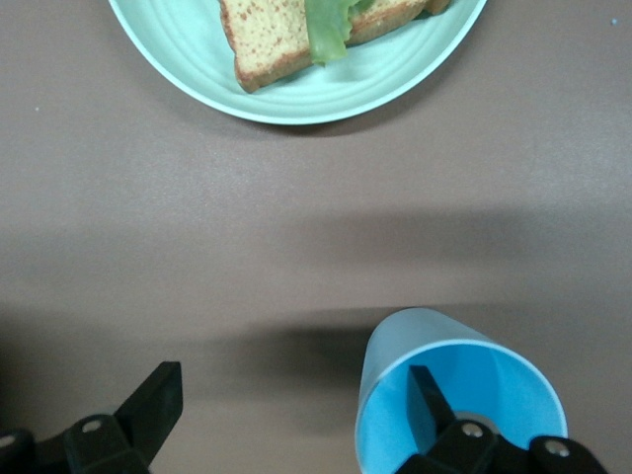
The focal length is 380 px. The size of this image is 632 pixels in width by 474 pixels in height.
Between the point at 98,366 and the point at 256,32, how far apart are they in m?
0.212

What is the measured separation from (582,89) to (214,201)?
0.692 ft

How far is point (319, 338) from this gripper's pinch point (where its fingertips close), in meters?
0.061

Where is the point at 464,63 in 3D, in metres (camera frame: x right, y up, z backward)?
(0.079, 0.096, -0.206)

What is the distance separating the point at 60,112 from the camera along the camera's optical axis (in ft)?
0.715

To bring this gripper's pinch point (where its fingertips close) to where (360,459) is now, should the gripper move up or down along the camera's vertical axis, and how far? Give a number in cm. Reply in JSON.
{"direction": "down", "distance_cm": 2.3}

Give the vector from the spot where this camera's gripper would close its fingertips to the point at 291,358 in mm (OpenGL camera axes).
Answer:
(-6, -7, -62)

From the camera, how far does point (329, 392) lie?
227 millimetres

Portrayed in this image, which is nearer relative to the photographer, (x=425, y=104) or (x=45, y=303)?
(x=425, y=104)

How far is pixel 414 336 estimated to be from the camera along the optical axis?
159mm

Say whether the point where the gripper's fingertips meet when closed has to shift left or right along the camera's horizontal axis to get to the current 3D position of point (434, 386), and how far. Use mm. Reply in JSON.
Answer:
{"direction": "right", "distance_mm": 50}

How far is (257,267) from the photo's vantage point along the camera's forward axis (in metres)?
0.222

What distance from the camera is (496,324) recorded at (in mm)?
219

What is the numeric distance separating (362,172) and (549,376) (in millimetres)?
161

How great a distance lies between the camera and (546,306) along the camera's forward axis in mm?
217

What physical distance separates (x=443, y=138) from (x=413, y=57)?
45mm

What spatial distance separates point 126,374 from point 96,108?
0.159 m

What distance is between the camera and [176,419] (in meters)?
0.146

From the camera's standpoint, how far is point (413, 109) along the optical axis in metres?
0.210

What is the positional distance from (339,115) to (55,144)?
6.56 inches

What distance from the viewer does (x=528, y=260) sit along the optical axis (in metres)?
0.215

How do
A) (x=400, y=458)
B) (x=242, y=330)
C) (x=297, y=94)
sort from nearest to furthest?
(x=400, y=458) → (x=297, y=94) → (x=242, y=330)

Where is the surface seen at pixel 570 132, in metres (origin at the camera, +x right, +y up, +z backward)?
(0.137, 0.059, -0.207)

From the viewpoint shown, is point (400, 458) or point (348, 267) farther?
point (348, 267)

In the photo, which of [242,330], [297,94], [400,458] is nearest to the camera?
[400,458]

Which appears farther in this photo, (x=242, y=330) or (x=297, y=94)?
(x=242, y=330)

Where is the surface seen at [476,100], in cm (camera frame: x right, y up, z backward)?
(8.6, 7.7, -20.8)
